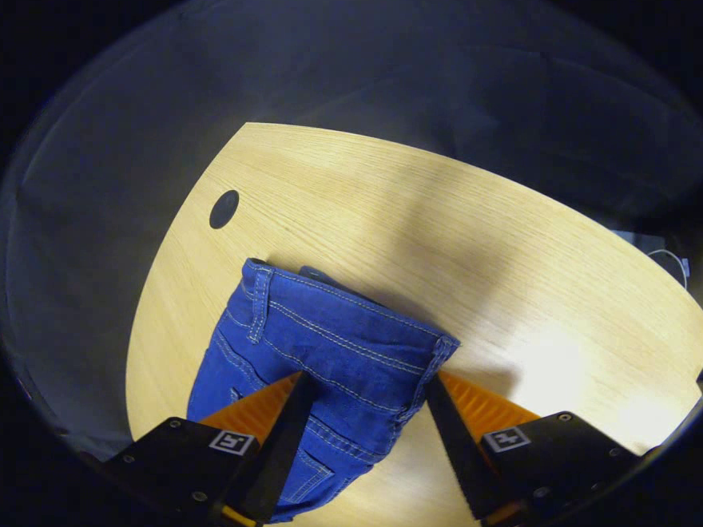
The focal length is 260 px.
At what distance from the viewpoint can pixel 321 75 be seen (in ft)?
1.09

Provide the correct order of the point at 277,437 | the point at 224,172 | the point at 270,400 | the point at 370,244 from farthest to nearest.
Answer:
the point at 224,172 → the point at 370,244 → the point at 270,400 → the point at 277,437

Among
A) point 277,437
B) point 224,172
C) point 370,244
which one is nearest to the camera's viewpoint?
point 277,437

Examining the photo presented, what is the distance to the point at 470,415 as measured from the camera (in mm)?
79

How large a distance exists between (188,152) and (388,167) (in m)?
0.33

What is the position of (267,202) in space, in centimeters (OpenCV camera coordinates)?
(-9.2, -7.5, 26.2)

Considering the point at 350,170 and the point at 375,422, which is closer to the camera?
the point at 375,422

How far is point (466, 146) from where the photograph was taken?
509 millimetres

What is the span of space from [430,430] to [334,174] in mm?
258

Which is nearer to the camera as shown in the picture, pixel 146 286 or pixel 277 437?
pixel 277 437

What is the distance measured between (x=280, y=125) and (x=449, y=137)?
0.38 metres

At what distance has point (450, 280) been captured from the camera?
0.17 metres

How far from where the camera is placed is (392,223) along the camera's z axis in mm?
196

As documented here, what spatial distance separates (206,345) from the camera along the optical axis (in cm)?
23.9

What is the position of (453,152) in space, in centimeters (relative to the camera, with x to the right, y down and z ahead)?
(23.8, -30.3, 52.4)

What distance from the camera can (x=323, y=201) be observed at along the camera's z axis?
23.0cm

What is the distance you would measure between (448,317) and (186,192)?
43.7 cm

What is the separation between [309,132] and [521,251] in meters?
0.28

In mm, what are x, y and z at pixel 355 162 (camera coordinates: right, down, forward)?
(3, -111, 231)

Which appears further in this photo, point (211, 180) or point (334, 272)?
point (211, 180)

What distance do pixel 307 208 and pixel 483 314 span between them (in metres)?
0.18

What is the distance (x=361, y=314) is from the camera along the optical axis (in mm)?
152

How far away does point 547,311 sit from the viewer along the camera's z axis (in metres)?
0.13
